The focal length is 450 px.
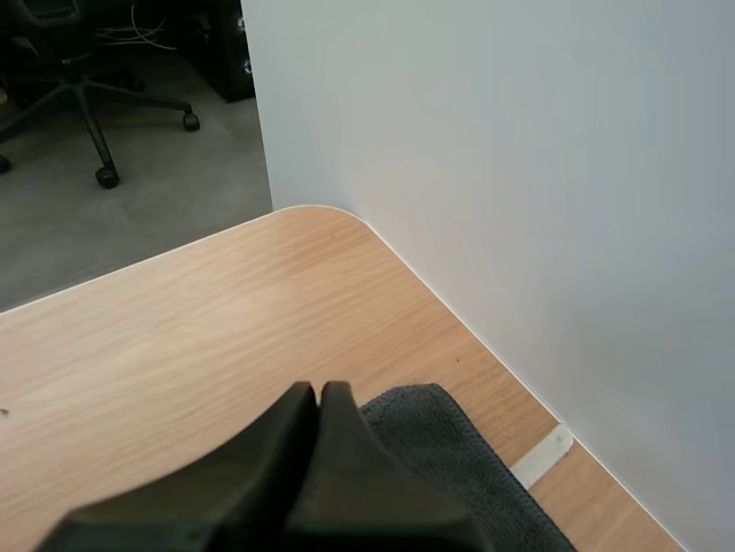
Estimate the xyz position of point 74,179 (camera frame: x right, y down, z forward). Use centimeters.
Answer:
(-96.8, -32.6, 143.0)

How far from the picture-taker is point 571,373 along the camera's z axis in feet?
0.652

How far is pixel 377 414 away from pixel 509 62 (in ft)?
0.509

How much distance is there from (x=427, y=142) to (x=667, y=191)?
0.109 m

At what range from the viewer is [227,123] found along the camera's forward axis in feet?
5.532

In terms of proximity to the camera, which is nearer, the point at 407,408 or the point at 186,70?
the point at 407,408

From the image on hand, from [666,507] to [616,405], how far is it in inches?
1.89

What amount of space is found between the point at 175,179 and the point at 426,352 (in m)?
1.437

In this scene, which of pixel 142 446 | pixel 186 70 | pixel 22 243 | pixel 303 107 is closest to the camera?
pixel 142 446

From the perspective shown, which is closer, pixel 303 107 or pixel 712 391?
pixel 712 391

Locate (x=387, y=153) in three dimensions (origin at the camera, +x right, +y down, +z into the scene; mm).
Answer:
(8, -70, 245)

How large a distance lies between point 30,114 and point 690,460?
196.5cm

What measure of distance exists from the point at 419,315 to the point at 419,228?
0.162ft

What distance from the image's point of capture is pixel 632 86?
0.125 m

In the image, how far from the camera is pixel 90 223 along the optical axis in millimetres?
1305

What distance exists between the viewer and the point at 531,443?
21.0 centimetres

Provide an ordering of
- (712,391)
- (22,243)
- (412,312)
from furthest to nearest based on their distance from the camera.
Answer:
(22,243)
(412,312)
(712,391)

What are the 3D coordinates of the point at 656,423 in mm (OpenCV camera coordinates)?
(110, 56, 171)

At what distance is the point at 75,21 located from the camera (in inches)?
49.51

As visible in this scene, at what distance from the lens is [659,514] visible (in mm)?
189

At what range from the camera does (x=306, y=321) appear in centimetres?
24.7

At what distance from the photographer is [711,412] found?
0.490 ft

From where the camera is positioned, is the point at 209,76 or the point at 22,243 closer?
the point at 22,243
